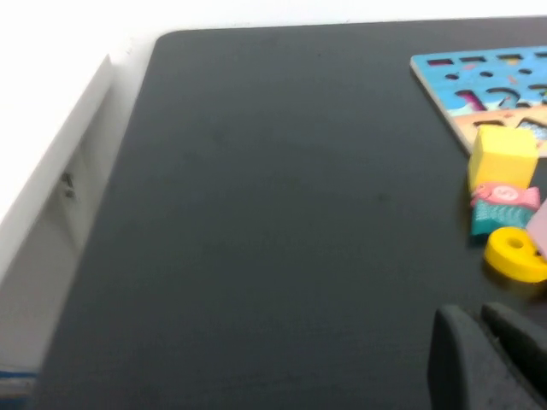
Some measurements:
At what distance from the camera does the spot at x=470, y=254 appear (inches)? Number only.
11.4

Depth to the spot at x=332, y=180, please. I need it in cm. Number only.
33.9

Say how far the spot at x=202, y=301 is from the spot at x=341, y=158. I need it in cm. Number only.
15.7

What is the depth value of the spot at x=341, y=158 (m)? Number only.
0.360

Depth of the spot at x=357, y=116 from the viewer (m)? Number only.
0.406

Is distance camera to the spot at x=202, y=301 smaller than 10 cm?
nope

